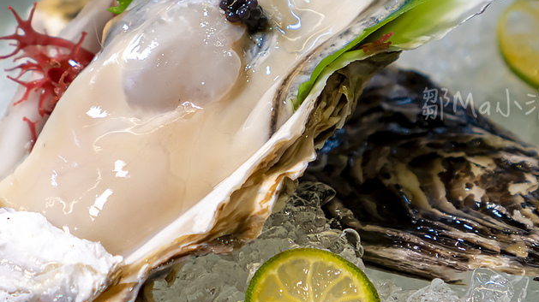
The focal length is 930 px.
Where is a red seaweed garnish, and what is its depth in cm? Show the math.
Location: (44, 62)
Edges: (10, 6), (59, 97)
Size in pixels = sqrt((59 - 10)**2 + (97 - 6)**2) = 103 px
True size ~ 3.3 cm
Depth = focal length * true size / size in pixels = 930 * 3.3 / 103 = 29.8 cm
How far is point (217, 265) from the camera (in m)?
0.27
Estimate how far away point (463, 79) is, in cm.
34.0
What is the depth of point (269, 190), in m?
0.24
